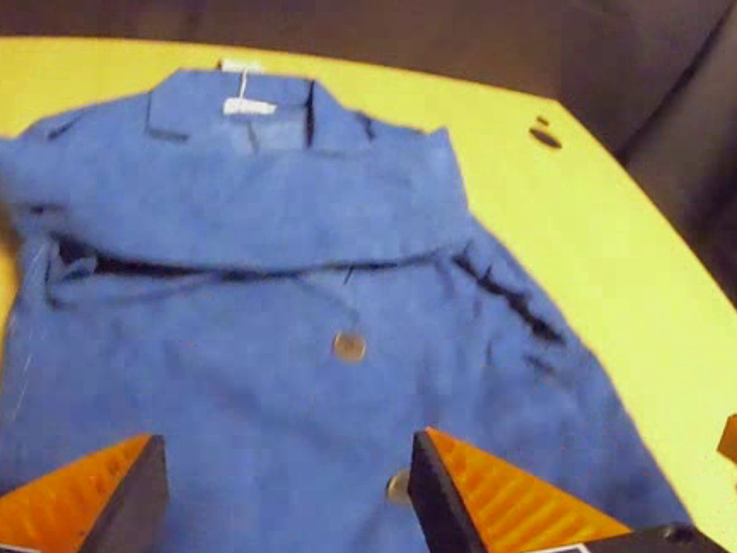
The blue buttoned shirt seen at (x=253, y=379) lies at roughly 310 millimeters from the camera.
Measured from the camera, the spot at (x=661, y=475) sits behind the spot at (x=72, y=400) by 74 millimeters.
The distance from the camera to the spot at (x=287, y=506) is 257 millimeters.
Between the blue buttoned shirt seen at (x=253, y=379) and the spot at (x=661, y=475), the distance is 299 millimeters.
